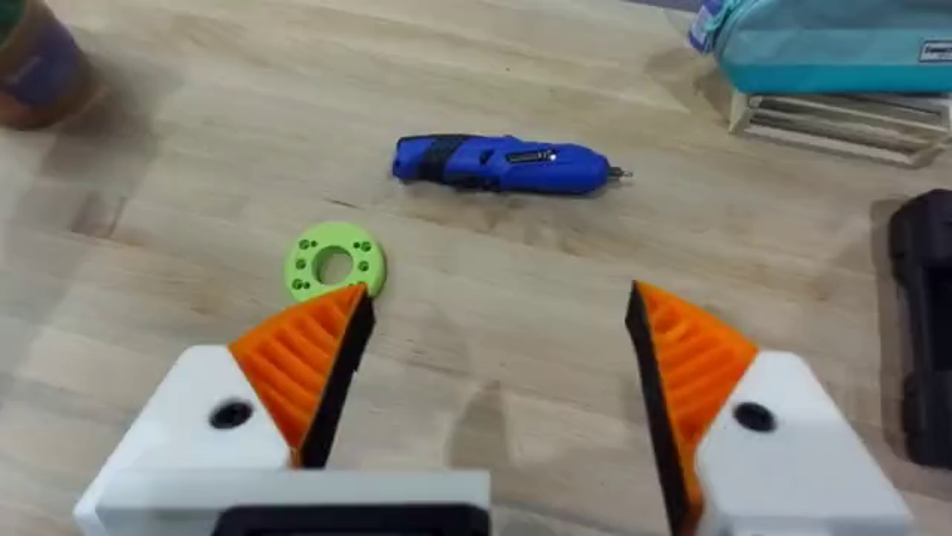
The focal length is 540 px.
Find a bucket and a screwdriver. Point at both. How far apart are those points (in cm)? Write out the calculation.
Bucket: at (48, 84), depth ≈ 54.1 cm
Screwdriver: at (461, 161), depth ≈ 50.9 cm
Gap across the image ≈ 42.1 cm
Depth gap = 54.1 - 50.9 = 3.2 cm
Straight-line distance = sqrt(gap across the image^2 + depth gap^2) = sqrt(42.1^2 + 3.2^2) = 42.2 cm
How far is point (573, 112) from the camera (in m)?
0.57
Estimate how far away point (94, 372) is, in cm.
49.0
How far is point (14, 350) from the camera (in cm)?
49.8
